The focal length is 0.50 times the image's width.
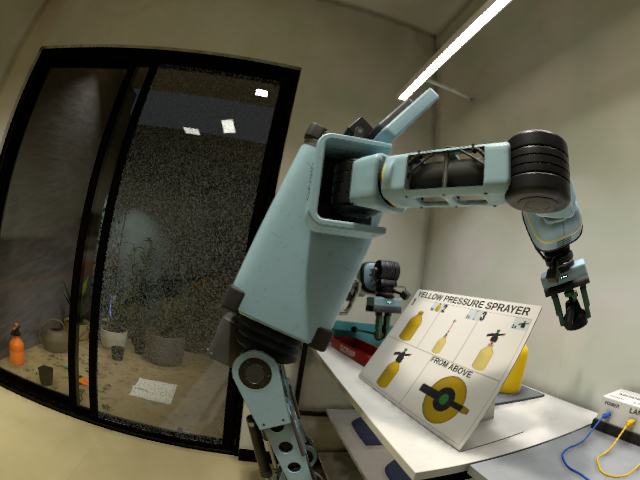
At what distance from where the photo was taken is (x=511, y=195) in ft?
1.190

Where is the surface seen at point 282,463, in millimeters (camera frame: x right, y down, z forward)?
(-93, 556, 664)

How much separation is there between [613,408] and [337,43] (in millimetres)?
1986

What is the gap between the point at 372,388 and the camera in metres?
0.743

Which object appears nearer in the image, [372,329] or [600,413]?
[600,413]

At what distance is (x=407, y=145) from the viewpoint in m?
1.661

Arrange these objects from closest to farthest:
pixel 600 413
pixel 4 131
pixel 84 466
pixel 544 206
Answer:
pixel 544 206
pixel 600 413
pixel 84 466
pixel 4 131

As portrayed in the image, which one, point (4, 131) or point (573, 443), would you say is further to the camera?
point (4, 131)

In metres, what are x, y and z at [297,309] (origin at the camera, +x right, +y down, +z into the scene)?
(-0.047, 0.146, 0.663)

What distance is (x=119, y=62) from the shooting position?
4.803 feet

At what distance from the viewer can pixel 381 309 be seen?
0.977 meters

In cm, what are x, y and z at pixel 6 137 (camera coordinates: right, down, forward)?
(-185.8, -60.7, 118.9)

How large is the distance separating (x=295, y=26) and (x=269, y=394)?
182.0 cm

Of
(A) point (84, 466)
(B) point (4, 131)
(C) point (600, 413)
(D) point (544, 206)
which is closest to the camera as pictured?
(D) point (544, 206)

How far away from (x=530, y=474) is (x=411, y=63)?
79.31 inches

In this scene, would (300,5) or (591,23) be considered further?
(300,5)

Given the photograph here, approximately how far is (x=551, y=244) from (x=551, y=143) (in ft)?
0.787

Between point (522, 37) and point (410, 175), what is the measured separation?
1158 millimetres

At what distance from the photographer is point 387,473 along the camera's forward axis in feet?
2.963

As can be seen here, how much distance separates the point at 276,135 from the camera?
1.558 metres

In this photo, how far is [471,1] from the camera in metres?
1.357

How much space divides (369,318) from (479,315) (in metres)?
0.963

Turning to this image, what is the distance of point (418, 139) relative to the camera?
1679mm
